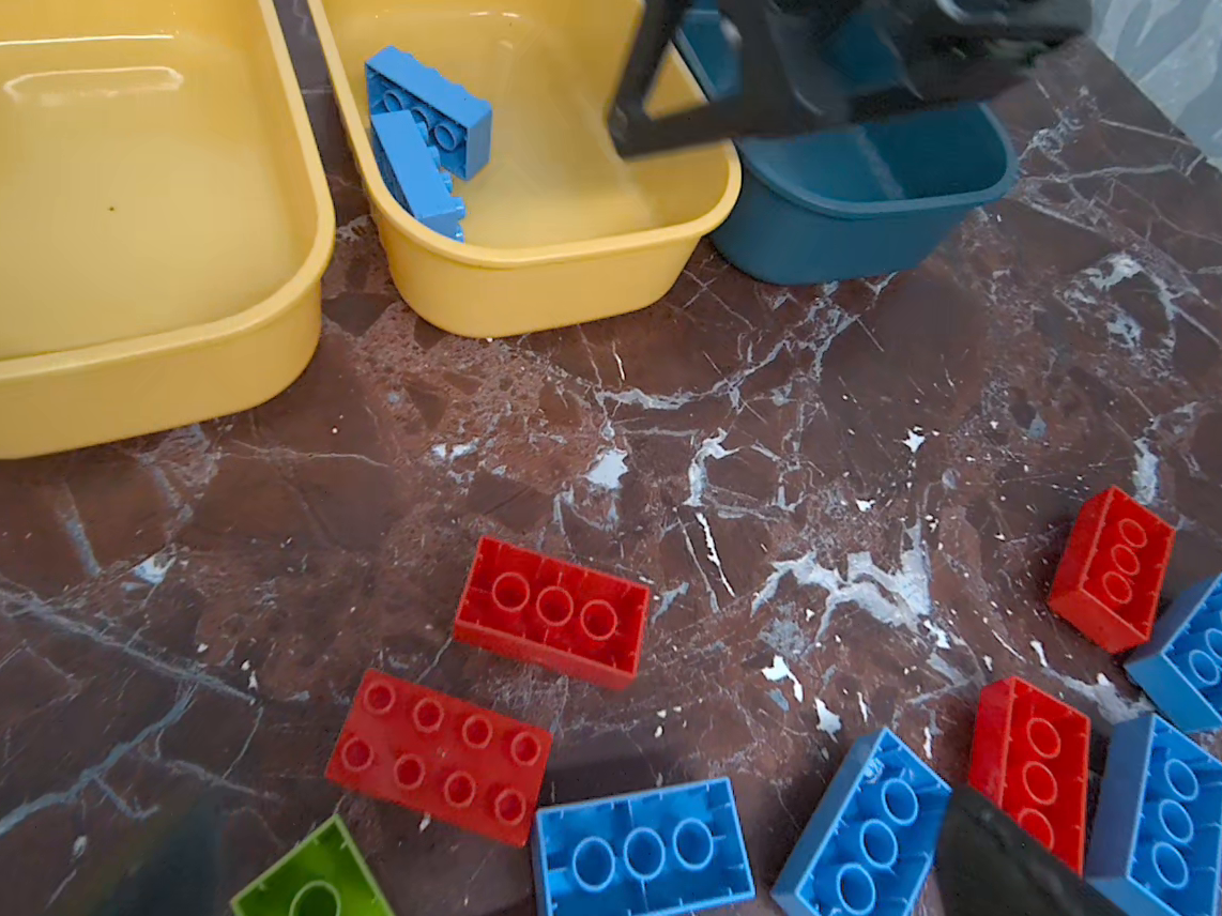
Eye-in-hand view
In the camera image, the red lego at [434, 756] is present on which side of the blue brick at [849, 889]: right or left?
left

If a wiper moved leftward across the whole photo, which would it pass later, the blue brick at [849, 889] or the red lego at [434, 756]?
the red lego

